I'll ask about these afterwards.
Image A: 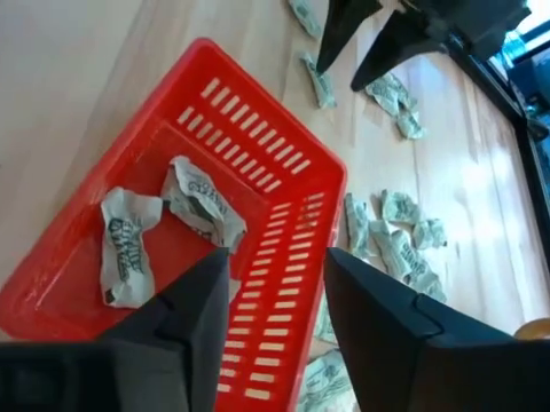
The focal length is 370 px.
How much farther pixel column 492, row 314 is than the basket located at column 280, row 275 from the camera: 0.22 m.
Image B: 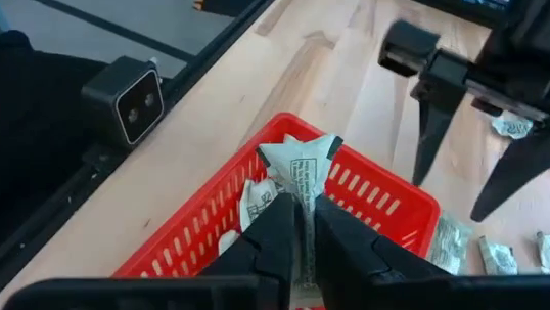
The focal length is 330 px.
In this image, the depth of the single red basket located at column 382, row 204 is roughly 0.21 m.
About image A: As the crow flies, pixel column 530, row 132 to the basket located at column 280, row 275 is 0.72 m.
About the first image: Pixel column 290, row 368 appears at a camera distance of 0.16 m.
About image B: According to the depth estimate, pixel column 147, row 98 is 0.23 m from the camera.
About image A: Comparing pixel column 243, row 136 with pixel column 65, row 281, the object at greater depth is pixel column 243, row 136.
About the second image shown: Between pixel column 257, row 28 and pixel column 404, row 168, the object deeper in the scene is pixel column 257, row 28.
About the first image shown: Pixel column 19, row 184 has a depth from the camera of 0.16 m.
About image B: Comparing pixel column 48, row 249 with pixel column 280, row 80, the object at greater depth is pixel column 280, row 80.
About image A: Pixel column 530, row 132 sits 0.72 m from the camera.
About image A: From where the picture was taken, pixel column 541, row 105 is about 2.89 m away.
